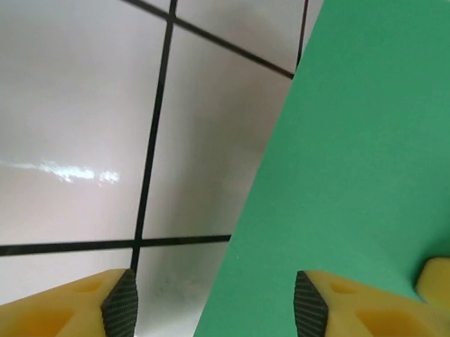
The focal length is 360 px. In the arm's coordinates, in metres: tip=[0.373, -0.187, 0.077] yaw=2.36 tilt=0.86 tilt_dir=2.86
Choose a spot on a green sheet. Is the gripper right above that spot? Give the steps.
Green sheet: pixel (379, 173)
Spot straight below the gripper: (93, 231)
Gap right in the image ≈ 0.070 m
Gap up in the image ≈ 0.023 m
Image right, in the arm's axes = (cos(yaw), sin(yaw)) = (cos(2.36), sin(2.36)) = (-0.710, 0.704)
Image up, in the arm's axes = (-sin(yaw), cos(yaw)) = (-0.704, -0.710)
Move = gap right × image right + gap up × image up = 0.070 × (-0.710, 0.704) + 0.023 × (-0.704, -0.710) = (-0.066, 0.033) m
Target = tip + move = (0.373, -0.187) + (-0.066, 0.033) = (0.307, -0.154) m
Length of the move = √((-0.066)² + 0.033²) = 0.074 m
Lined up (within 0.02 m)? 0.074 ≥ 0.02, so no
